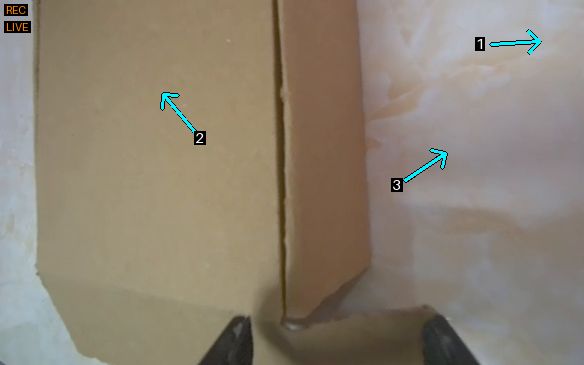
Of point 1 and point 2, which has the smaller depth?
point 1
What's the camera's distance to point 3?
12.1 cm
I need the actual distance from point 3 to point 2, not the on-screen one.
10.4 cm
